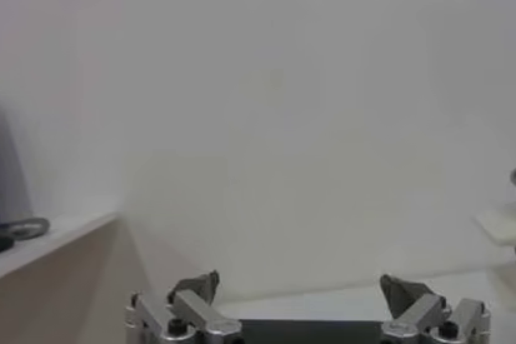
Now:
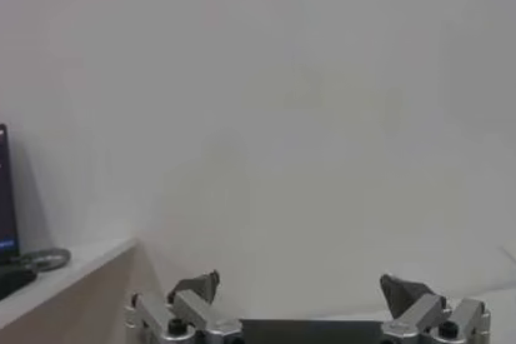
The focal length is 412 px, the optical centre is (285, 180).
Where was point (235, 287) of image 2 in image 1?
[216, 262]
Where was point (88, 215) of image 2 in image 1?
[69, 187]
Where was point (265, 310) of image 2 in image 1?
[245, 286]
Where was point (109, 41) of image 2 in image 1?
[94, 11]
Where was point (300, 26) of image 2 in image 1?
[288, 2]
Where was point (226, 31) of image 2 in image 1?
[214, 5]
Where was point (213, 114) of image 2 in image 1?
[198, 88]
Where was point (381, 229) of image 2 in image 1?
[362, 209]
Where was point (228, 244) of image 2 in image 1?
[209, 220]
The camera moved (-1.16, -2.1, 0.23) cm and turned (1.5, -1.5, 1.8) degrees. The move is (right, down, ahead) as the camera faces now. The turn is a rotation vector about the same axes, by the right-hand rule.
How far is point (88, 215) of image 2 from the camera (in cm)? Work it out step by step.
Match in image 1: (69, 187)
Lens distortion: small
Corrected for the turn = (69, 187) rotated by (-1.5, 1.5, -1.8) degrees = (83, 204)
Parallax in y = 204 - 215 = -11 px
Pixels from centre = 204 - 180 = 24 px
Depth = (focal length × move down - pixels from centre × move ahead) / parallax = (412 × (-2.1) - 24 × 0.23) / (-11) = (-865.2 - 5.52) / (-11) = -870.72 / (-11) = 79.2 cm
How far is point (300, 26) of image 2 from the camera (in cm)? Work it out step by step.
Match in image 1: (288, 2)
Lens distortion: small
Corrected for the turn = (288, 2) rotated by (-1.5, 1.5, -1.8) degrees = (293, 14)
Parallax in y = 14 - 26 = -12 px
Pixels from centre = 14 - 180 = -166 px
Depth = (focal length × move down - pixels from centre × move ahead) / parallax = (412 × (-2.1) - (-166) × 0.23) / (-12) = (-865.2 - (-38.18)) / (-12) = -827.02 / (-12) = 68.9 cm
